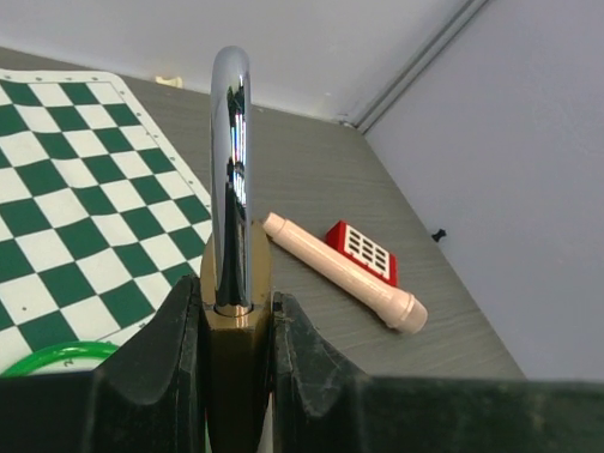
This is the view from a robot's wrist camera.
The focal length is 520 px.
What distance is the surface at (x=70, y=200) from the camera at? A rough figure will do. About 47cm
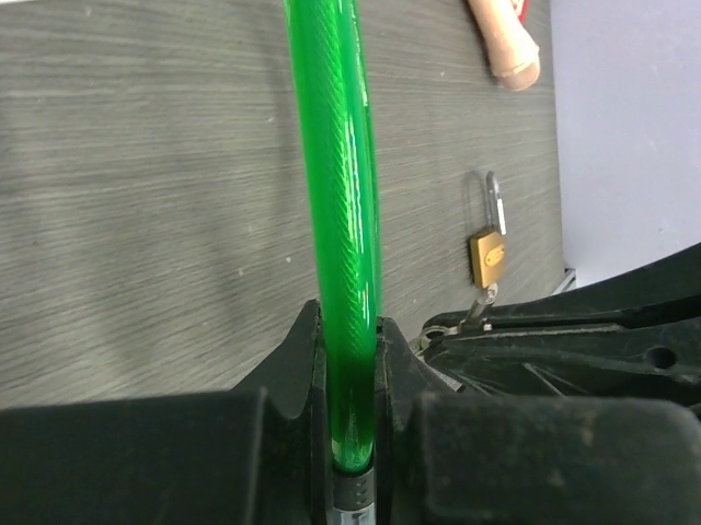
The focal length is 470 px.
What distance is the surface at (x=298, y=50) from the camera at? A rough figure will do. About 8cm
